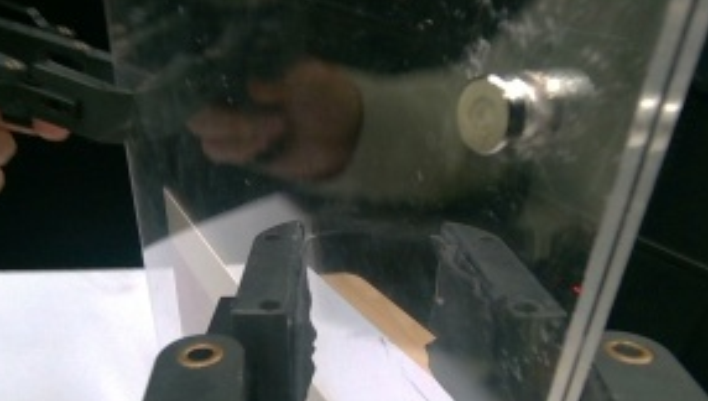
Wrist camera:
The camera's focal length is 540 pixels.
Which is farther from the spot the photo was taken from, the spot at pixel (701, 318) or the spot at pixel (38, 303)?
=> The spot at pixel (701, 318).
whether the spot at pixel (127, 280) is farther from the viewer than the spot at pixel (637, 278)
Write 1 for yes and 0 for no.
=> 0
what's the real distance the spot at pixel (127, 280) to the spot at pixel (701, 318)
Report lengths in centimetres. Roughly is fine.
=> 163 cm.
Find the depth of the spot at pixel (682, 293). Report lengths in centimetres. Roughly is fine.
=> 162 cm.
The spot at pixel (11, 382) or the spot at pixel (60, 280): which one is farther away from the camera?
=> The spot at pixel (60, 280).
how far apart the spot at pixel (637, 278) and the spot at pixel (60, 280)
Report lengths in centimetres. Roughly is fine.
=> 174 cm.
